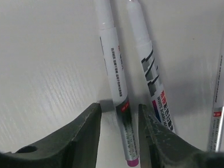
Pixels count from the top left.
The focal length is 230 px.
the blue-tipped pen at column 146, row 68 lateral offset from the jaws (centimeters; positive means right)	0.9
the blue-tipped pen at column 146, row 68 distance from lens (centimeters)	13.0
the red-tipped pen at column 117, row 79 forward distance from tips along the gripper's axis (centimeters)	0.5
